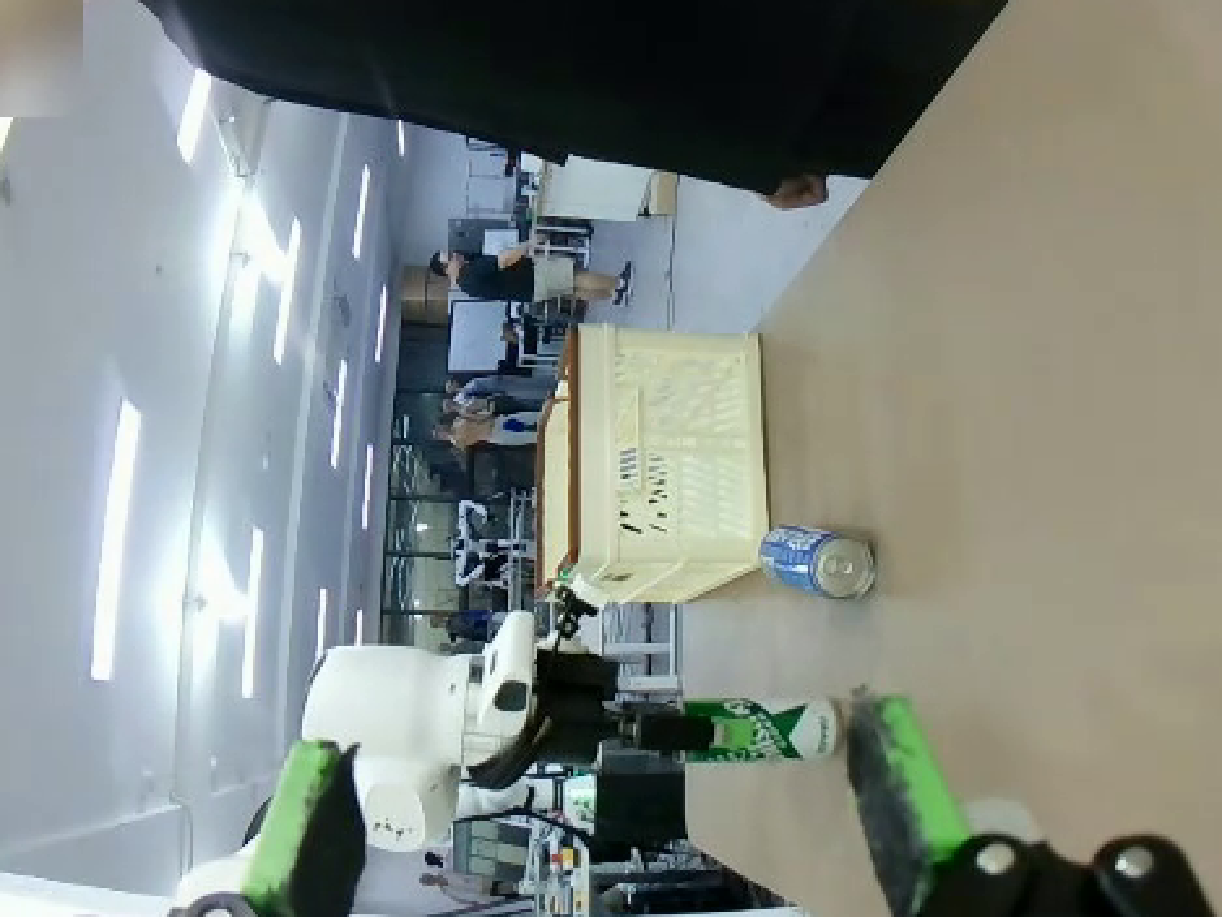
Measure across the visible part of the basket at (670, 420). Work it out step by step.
True span ≈ 17.7 cm
Opposite edges: (571, 465), (762, 465)
Span in pixels = 762 - 571 = 191 px
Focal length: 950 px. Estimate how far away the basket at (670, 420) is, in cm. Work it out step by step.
Depth = focal length * true span / span in pixels = 950 * 17.7 / 191 = 88.0 cm
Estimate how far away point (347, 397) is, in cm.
458.3
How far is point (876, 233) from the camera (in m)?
0.677
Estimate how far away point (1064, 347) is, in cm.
43.2
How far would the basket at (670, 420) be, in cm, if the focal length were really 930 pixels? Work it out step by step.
Depth = focal length * true span / span in pixels = 930 * 17.7 / 191 = 86.2 cm
